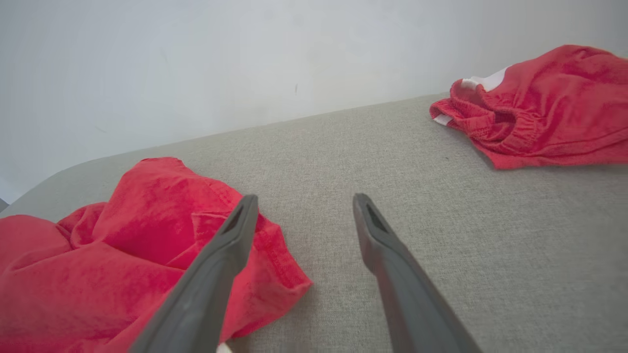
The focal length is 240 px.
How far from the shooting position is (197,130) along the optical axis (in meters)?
0.563

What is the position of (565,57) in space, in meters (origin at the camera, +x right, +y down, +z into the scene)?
(0.231, -0.108, 0.206)

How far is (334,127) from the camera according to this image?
30.1 cm

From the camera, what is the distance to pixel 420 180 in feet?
0.659

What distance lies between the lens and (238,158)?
0.289 metres

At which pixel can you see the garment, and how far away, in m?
(123, 245), 0.178 m

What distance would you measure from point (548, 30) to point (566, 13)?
0.103 feet

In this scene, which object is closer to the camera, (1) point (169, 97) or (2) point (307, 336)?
(2) point (307, 336)

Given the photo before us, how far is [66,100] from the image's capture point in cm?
54.6

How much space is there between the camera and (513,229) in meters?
0.153

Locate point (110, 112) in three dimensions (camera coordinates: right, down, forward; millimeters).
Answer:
(-478, -149, 553)

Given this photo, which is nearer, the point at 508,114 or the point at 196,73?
the point at 508,114

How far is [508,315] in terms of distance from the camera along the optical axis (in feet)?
0.401

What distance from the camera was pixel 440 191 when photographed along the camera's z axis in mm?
188

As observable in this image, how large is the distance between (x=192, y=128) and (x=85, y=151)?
0.341m

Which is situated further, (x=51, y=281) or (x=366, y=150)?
(x=366, y=150)

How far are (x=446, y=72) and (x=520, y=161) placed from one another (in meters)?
0.349

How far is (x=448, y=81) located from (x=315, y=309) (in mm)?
499
